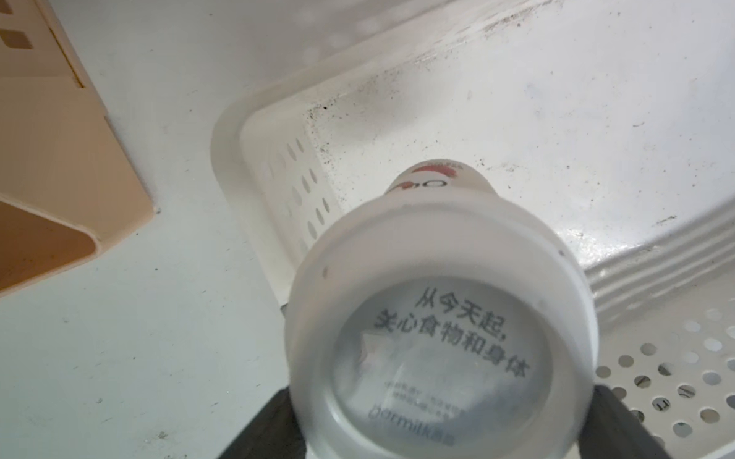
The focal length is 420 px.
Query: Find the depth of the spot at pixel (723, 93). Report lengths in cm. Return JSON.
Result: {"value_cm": 19.6}
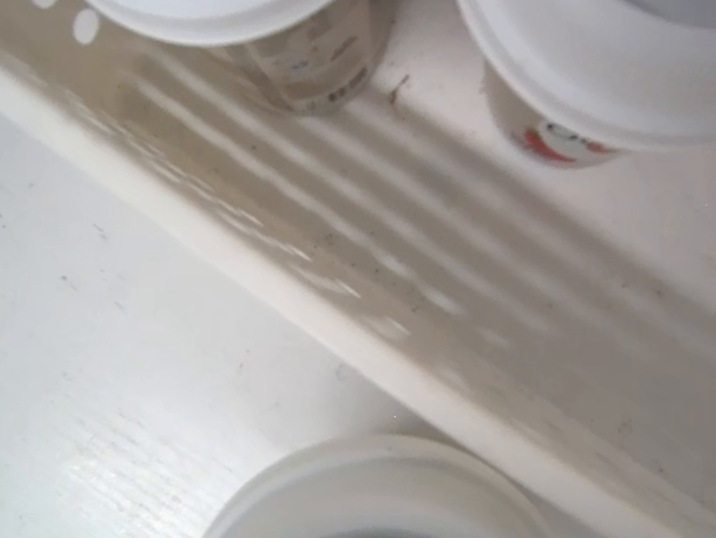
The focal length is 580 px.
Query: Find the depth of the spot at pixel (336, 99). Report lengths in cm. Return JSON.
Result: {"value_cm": 16.6}
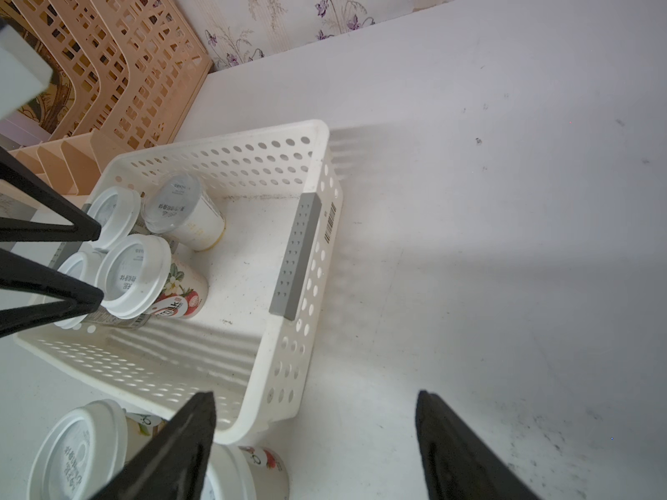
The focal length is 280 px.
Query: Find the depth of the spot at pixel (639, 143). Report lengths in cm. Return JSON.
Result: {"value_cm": 22.1}
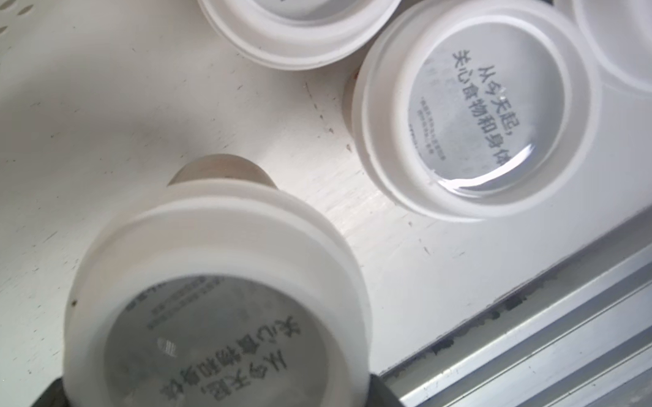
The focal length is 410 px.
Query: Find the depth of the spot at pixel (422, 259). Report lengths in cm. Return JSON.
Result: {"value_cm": 23.5}
